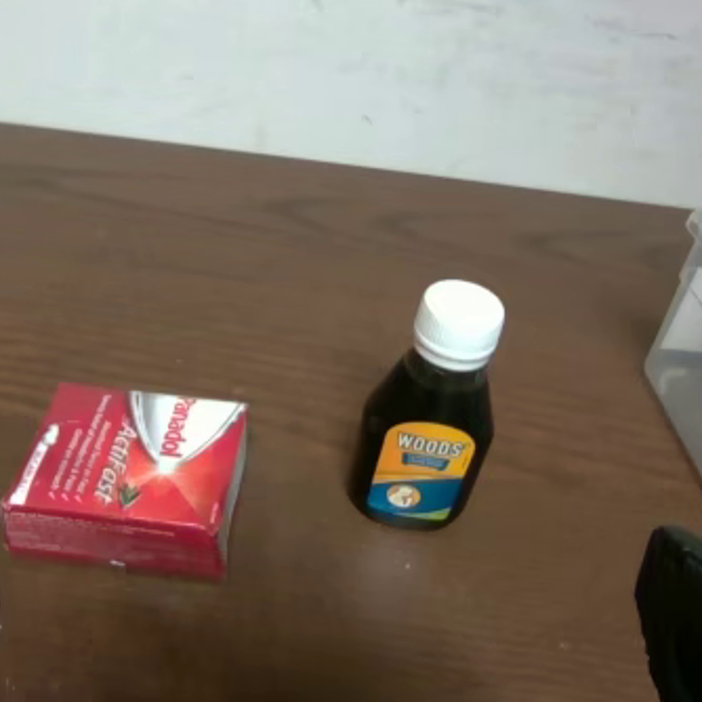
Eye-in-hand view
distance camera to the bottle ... 10in
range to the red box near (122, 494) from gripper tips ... 7in
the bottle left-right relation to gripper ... Right
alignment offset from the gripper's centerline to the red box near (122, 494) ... Left by 3in; down by 4in
